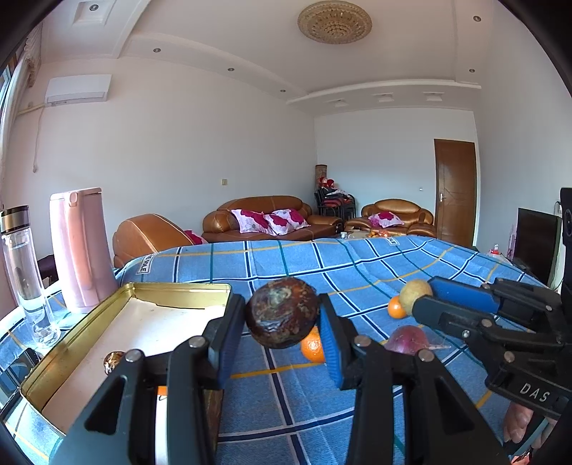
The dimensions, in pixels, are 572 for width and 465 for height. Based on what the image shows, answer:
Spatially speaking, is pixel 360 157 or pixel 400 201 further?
pixel 360 157

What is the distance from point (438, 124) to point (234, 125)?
373.8 centimetres

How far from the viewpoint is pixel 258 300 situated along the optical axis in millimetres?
111

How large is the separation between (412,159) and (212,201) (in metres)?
3.640

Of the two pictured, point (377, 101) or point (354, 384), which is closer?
point (354, 384)

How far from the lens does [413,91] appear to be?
8.236 feet

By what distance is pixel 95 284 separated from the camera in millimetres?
292

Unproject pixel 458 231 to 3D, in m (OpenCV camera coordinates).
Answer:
(3.398, -0.249, 3.118)

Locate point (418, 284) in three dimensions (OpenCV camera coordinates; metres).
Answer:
(0.090, 0.026, 0.119)

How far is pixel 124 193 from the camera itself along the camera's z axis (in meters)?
1.892

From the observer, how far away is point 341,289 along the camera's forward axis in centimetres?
40.1

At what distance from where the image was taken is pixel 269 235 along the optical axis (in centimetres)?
251.6

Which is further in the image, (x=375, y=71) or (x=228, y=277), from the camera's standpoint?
(x=375, y=71)

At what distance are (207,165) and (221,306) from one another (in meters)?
2.741

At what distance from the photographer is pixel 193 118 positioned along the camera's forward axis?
7.672 ft

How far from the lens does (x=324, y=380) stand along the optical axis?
19.3 cm

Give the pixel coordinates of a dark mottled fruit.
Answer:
(281, 313)

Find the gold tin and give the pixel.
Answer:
(72,343)

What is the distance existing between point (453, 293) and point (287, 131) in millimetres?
4256
